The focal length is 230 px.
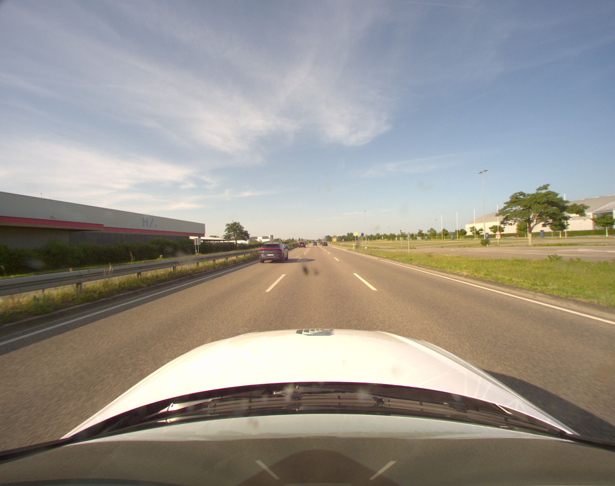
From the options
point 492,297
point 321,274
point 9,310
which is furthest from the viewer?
point 321,274

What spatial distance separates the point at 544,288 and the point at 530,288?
333 millimetres

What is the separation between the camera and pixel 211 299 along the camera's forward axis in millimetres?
6310

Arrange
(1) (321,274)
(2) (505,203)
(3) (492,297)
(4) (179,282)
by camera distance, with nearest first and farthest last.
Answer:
(3) (492,297)
(4) (179,282)
(1) (321,274)
(2) (505,203)

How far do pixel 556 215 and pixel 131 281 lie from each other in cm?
4543

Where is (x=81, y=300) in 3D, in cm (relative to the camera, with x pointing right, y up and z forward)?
(-559, -142, 560)

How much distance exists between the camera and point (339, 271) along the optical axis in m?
12.0

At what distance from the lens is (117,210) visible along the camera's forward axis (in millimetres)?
44670

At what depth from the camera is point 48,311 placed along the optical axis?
4767 mm

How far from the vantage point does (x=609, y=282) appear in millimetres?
8259

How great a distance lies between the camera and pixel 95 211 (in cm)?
4032

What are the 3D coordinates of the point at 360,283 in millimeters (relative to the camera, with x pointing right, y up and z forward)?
(1751, -1485, 8296)

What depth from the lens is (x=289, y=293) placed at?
6782mm

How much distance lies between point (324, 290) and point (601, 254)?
77.9 feet

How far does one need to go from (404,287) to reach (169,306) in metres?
6.87

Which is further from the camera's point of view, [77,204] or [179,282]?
[77,204]

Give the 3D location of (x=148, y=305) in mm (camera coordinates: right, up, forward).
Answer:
(-4086, -1586, 5769)

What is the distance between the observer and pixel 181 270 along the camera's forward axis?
387 inches

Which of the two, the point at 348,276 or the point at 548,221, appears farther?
the point at 548,221

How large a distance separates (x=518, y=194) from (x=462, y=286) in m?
39.0

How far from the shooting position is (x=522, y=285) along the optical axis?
687cm

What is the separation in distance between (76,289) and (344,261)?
14.8m
